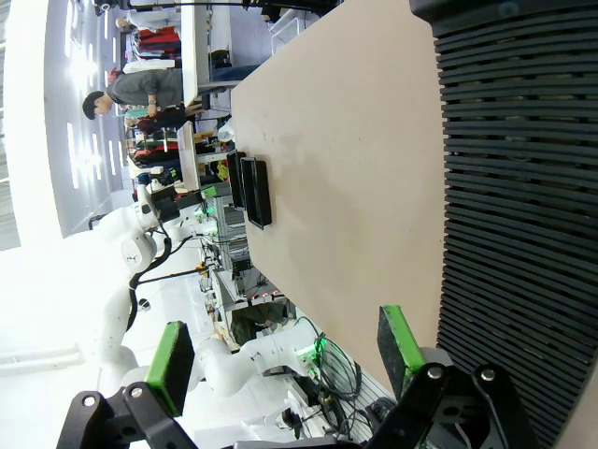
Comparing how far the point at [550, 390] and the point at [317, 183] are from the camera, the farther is the point at [317, 183].
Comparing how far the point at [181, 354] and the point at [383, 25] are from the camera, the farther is the point at [383, 25].
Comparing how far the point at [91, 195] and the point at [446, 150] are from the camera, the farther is the point at [91, 195].
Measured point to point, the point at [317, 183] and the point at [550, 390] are 486 mm apart.
